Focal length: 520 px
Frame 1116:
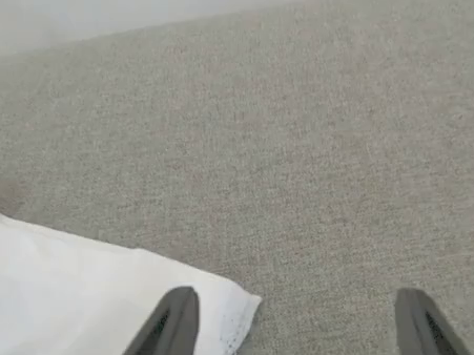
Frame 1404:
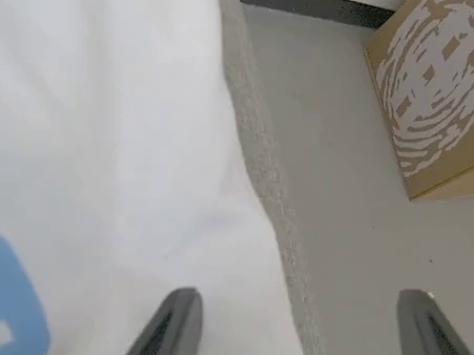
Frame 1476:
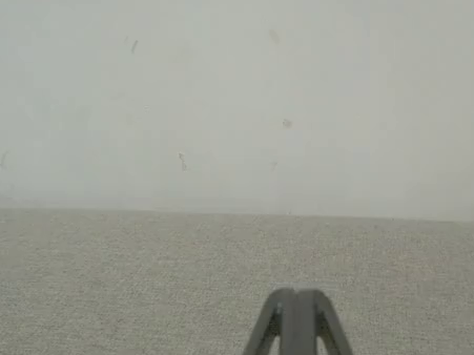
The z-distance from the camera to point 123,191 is 67.2 cm.
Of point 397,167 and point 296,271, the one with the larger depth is point 397,167.
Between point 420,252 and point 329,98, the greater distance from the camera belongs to point 329,98.
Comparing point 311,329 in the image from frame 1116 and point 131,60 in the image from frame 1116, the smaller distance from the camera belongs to point 311,329 in the image from frame 1116.
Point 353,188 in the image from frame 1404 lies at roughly 68.3 cm from the camera.
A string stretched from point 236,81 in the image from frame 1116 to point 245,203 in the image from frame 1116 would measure 9.3 cm.
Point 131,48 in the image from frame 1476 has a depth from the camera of 61.5 cm.
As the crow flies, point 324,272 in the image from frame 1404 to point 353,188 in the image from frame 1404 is 14.1 cm.
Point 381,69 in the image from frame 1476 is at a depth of 54.3 cm.
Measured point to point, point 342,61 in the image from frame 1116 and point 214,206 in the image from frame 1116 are 11.4 cm apart.
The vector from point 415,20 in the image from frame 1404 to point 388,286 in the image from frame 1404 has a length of 35.4 cm.
